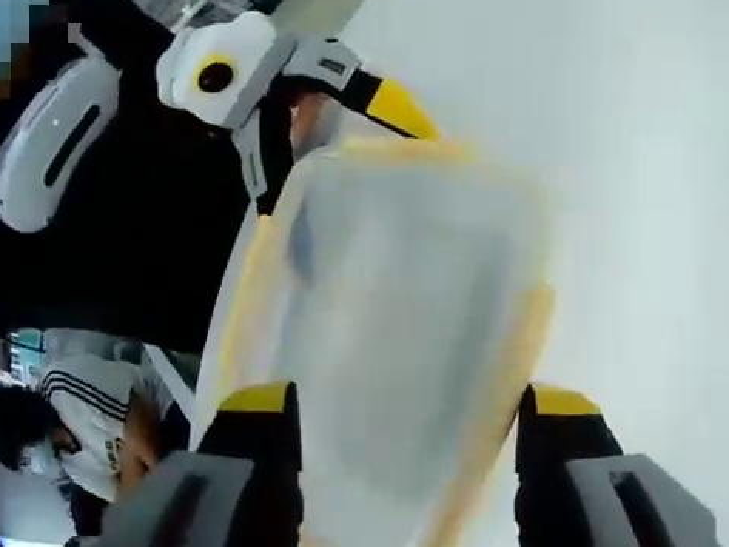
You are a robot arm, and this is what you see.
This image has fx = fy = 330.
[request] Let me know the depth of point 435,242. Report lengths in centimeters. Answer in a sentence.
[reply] That's 19.9 centimetres.
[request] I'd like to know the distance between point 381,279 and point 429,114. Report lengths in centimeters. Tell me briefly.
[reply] Roughly 13.1 centimetres in a straight line.
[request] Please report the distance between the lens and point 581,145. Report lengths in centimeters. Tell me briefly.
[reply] Close to 16.0 centimetres.
